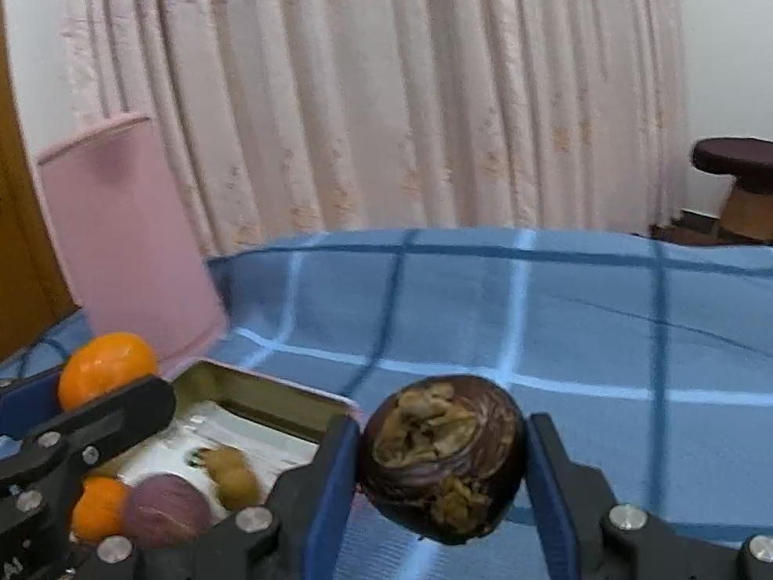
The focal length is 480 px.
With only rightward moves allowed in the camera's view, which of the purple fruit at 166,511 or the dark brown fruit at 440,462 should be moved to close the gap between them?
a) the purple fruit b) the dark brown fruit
a) the purple fruit
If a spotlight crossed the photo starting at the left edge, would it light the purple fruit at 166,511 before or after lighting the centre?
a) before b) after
a) before
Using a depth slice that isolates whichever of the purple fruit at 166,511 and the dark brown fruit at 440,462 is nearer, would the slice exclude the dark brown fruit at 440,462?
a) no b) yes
a) no
